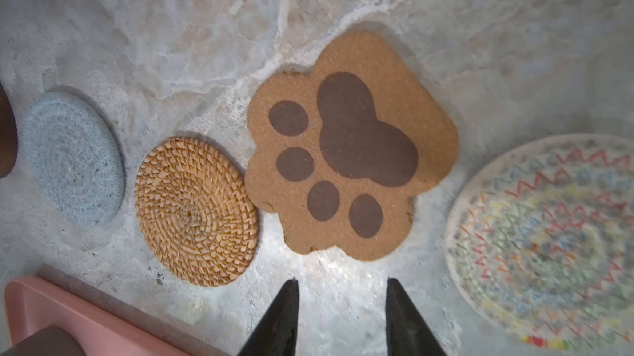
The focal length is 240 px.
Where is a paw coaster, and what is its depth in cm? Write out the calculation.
Location: (351, 146)
Edge pixels: (278, 73), (409, 230)
Size in the image = sqrt((409 - 278)^2 + (230 - 73)^2) = 204 px
True size ≈ 11.6 cm
Distance = focal length * true size / size in the image = 240 * 11.6 / 204 = 13.6 cm
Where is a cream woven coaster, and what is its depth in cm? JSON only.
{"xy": [574, 241], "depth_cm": 12.4}
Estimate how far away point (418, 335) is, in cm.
6.6
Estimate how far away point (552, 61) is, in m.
0.115
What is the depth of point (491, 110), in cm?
12.5
